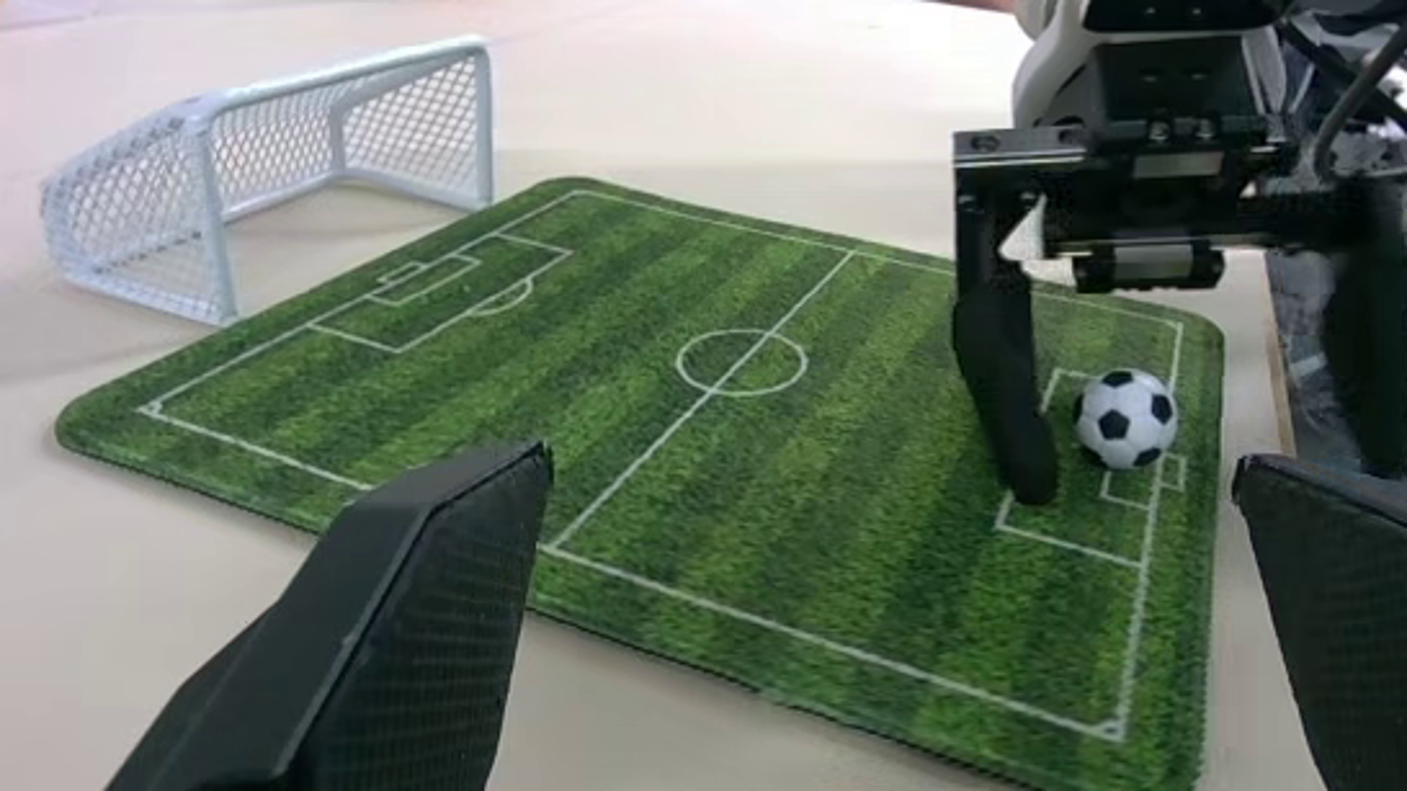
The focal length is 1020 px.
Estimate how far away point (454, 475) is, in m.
0.084
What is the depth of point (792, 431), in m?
0.243
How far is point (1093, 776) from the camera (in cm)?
16.2
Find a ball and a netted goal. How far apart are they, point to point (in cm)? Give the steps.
Ball: pixel (1127, 418), depth ≈ 23.6 cm
Netted goal: pixel (279, 158), depth ≈ 34.0 cm
Difference in the image plane ≈ 27.0 cm
Depth difference = 34.0 - 23.6 = 10.4 cm
Total distance = √(difference in the image plane² + depth difference²) = √(27.0² + 10.4²) = 28.9 cm
